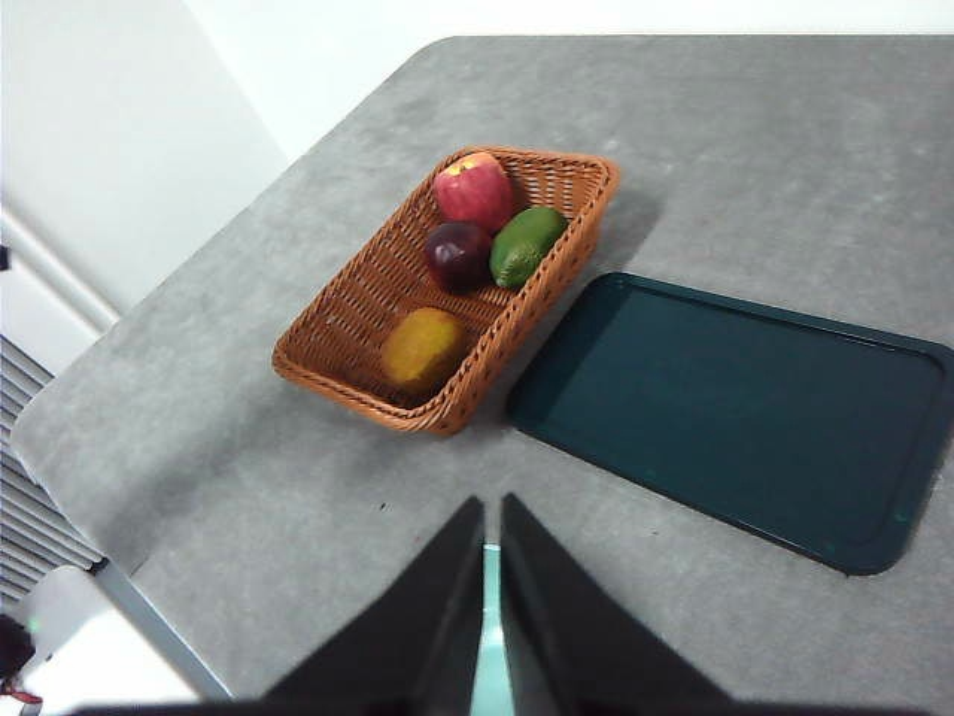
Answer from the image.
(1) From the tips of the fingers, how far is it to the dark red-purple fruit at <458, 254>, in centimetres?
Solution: around 44.1 cm
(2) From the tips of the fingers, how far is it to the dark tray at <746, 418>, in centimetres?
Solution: around 35.1 cm
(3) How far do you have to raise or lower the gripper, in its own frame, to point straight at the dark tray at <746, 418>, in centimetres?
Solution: 12.2 cm down
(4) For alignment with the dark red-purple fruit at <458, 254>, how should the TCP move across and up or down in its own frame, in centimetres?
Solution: 2.5 cm left and 4.9 cm down
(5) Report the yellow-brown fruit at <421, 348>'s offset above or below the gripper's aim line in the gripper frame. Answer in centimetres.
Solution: 10.5 cm down
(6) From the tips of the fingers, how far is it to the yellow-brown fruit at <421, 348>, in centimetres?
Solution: around 38.6 cm
